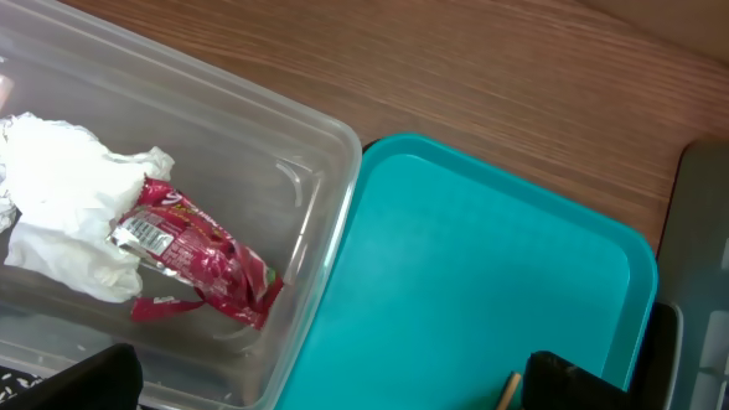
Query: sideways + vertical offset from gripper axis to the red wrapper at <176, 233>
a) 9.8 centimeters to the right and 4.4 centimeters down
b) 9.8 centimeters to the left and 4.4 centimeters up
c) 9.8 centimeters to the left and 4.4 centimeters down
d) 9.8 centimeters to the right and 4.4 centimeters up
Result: c) 9.8 centimeters to the left and 4.4 centimeters down
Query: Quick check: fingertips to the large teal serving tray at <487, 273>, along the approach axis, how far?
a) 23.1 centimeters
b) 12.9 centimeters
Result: a) 23.1 centimeters
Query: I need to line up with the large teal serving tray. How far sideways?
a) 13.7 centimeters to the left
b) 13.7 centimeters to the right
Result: b) 13.7 centimeters to the right
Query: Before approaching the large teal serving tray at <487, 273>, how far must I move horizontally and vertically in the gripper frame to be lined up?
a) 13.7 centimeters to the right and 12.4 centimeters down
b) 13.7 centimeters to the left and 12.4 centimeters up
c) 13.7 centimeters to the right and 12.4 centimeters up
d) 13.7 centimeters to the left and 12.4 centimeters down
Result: a) 13.7 centimeters to the right and 12.4 centimeters down
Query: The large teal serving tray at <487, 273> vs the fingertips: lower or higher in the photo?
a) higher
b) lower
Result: a) higher
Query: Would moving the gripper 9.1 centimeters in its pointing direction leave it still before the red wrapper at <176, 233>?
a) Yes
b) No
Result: a) Yes
